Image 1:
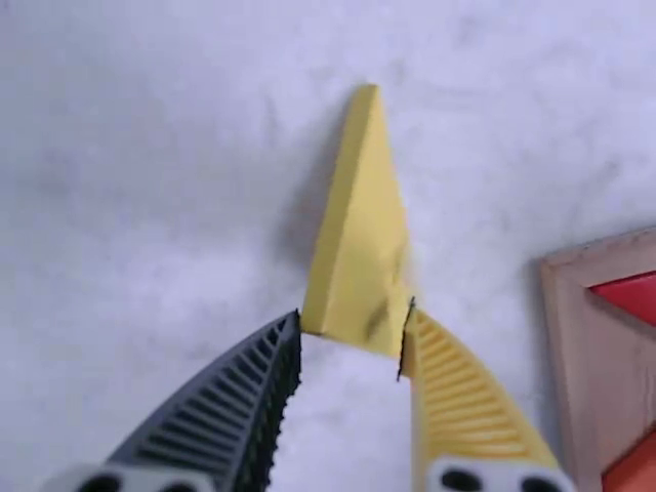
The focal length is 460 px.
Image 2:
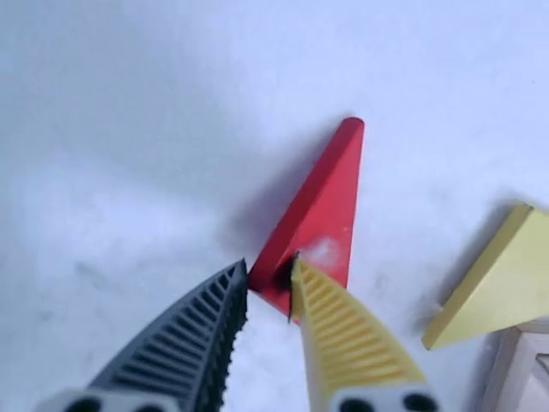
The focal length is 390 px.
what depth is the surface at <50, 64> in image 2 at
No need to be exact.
12 cm

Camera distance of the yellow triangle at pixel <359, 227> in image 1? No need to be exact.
12 cm

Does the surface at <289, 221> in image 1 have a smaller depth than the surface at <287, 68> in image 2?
No

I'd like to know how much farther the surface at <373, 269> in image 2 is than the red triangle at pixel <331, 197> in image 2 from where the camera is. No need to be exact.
2 cm

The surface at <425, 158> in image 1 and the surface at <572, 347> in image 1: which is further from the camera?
The surface at <572, 347> in image 1

